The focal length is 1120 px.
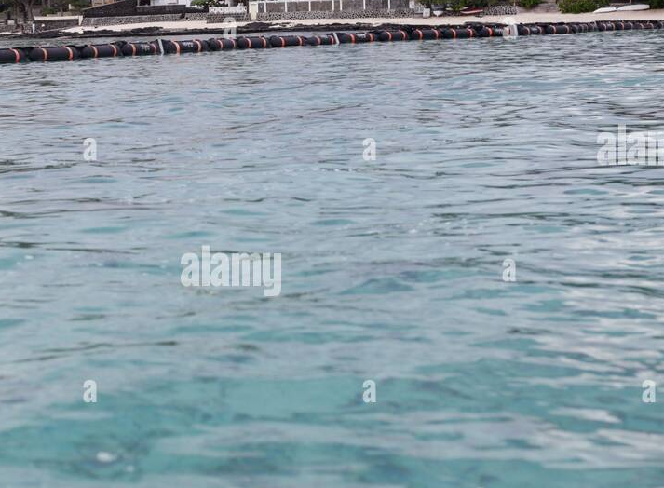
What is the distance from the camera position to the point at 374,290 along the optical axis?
7658 millimetres

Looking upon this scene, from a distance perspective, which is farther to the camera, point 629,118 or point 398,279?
point 629,118

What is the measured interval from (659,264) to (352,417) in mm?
3741

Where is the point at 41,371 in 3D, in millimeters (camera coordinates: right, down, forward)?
(-1600, 698, 6048)

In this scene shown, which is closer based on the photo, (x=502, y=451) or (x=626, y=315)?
(x=502, y=451)

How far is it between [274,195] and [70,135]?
276 inches

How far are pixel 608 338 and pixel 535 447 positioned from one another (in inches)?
67.9

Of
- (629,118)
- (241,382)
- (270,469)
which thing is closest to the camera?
(270,469)

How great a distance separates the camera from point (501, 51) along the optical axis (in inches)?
1644

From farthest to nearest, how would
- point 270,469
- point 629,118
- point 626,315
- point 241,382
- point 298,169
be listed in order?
point 629,118, point 298,169, point 626,315, point 241,382, point 270,469

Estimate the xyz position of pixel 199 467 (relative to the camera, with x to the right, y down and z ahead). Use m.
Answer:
(-0.58, 0.98, 4.86)

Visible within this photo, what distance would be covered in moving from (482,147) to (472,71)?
1680 centimetres

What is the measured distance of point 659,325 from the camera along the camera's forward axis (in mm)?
6853

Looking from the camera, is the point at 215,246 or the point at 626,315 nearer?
the point at 626,315

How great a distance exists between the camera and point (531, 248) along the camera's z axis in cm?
892

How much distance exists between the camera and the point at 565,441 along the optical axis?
514cm

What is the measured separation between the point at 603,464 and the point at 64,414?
2540 mm

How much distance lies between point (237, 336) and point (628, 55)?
110ft

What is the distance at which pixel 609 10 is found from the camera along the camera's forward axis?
273 ft

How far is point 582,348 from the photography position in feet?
21.1

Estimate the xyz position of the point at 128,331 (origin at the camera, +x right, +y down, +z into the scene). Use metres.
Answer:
(-1.25, 0.53, 6.77)

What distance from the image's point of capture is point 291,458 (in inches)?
195

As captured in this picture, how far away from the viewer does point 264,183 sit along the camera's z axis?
12.1 meters
